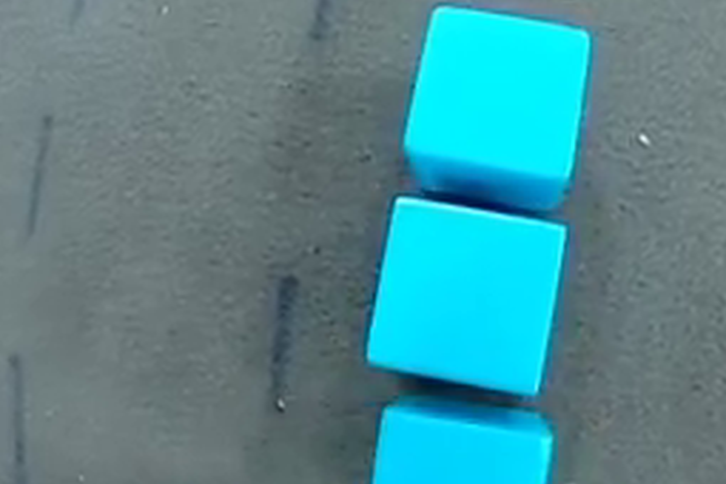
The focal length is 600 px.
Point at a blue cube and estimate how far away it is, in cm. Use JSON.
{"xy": [499, 83], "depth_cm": 10.3}
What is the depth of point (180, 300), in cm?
13.5
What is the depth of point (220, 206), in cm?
13.6
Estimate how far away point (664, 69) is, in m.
0.13
